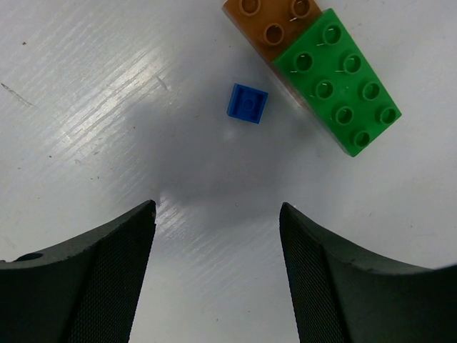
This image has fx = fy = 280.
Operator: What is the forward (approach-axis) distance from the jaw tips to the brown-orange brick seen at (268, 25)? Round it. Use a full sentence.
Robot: In the pointing direction, the distance still to close between the jaws and the brown-orange brick seen at (268, 25) is 4 cm.
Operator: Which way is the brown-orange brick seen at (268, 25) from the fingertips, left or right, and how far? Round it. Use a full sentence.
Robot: For the fingers to line up with the brown-orange brick seen at (268, 25), the hand should shift 2 cm right.
